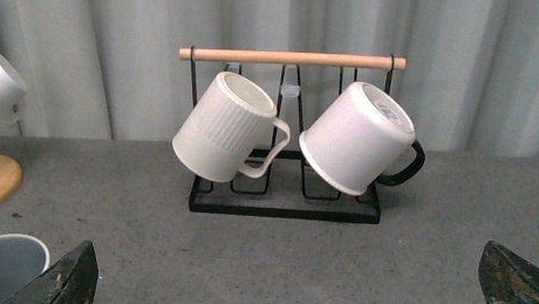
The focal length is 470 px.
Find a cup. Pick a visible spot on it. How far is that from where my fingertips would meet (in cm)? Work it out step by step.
Where the fingertips would meet: pixel (277, 253), depth ≈ 10.0 cm
Cup: pixel (233, 116), depth ≈ 47.3 cm
Forward = object depth − fingertip depth = 47.3 − 10.0 = 37.3 cm
Right of the fingertips ≈ -1.5 cm
Down from the fingertips ≈ -5.5 cm
Total distance = √(forward² + right² + down²) = √(37.3² + (-1.5)² + (-5.5)²) = 37.7 cm
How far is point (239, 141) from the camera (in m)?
0.49
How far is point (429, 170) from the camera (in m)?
0.64
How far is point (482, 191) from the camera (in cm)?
59.9
